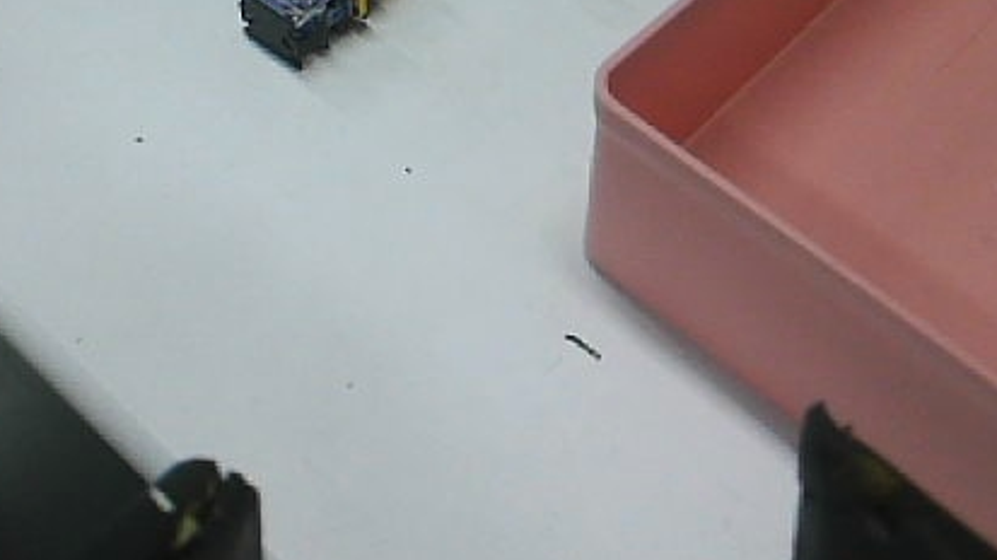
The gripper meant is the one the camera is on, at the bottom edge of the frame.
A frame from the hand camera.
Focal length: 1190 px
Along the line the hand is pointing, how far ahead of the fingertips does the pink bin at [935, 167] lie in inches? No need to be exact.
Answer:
15 in
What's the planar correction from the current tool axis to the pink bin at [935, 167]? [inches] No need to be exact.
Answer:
7 in right, 3 in down
